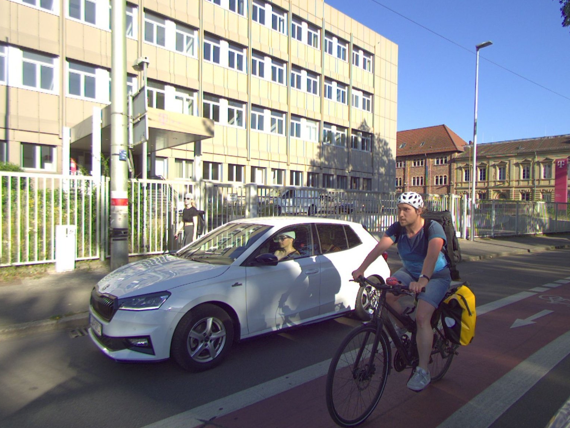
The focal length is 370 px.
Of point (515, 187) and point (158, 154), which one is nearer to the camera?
point (158, 154)

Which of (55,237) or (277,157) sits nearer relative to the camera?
(55,237)

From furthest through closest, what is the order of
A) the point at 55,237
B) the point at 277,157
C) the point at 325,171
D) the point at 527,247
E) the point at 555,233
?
1. the point at 325,171
2. the point at 277,157
3. the point at 555,233
4. the point at 527,247
5. the point at 55,237

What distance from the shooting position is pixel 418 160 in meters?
75.3

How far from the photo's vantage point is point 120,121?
15.8 metres

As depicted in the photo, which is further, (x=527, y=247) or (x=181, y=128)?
(x=181, y=128)

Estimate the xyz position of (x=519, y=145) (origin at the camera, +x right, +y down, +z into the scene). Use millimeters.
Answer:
(37698, -10493, 58820)

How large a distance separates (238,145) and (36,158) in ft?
47.4

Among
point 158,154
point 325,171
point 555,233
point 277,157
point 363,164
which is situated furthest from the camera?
point 363,164

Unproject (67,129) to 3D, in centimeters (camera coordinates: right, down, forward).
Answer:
(-1242, -463, 2107)

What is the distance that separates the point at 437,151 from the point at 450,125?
8.13 meters

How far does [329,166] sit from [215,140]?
14.0 m

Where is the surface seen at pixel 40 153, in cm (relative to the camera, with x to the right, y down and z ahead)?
(-1712, -410, 2590)

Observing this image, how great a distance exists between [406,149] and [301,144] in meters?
42.6

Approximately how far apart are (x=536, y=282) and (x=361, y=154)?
36334 mm

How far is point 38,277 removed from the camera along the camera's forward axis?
702cm

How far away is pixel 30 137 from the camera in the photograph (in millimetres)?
21496

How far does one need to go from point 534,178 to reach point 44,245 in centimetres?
6518

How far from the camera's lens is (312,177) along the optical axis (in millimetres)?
45511

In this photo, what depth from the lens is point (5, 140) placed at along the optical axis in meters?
21.0

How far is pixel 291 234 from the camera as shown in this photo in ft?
15.7

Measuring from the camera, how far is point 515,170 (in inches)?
2284

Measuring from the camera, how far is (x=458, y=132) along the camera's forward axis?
71.9 meters
